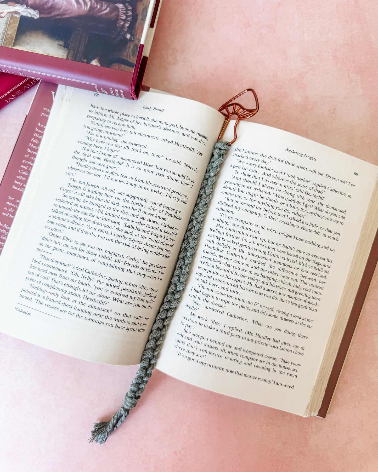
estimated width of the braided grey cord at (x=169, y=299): 1.0 centimeters
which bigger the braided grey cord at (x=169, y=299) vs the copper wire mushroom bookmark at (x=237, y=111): the braided grey cord
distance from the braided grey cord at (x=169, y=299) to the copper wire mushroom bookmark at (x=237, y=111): 13.8 centimeters
